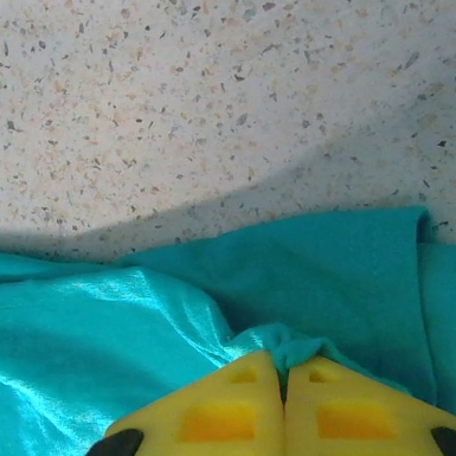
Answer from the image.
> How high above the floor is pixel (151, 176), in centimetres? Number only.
0.0
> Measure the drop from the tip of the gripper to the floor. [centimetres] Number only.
5.5
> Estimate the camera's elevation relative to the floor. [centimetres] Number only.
13.4
